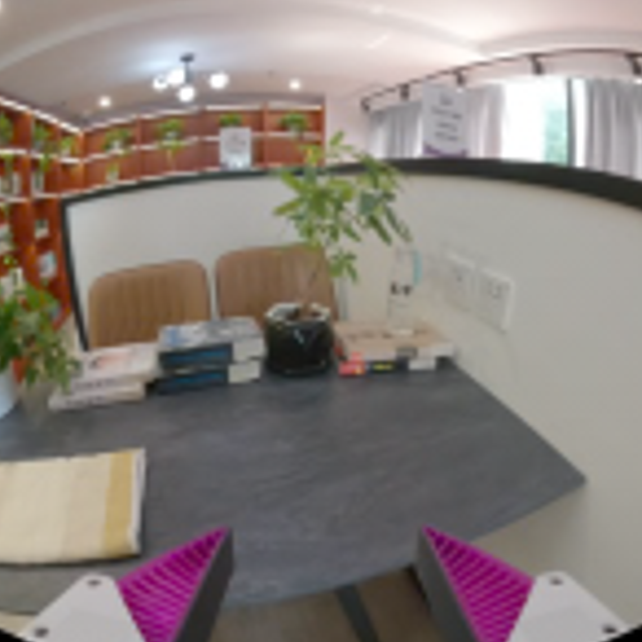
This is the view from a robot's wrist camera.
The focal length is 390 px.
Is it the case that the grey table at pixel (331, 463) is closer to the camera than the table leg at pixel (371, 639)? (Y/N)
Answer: Y
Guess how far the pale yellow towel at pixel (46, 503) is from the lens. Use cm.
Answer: 38.0 cm
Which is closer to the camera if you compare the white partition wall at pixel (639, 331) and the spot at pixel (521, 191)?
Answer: The white partition wall at pixel (639, 331)
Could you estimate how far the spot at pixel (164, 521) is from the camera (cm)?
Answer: 40.2 cm
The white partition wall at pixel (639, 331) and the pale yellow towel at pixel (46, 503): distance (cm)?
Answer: 83.5 cm
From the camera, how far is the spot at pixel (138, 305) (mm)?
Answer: 1127 mm
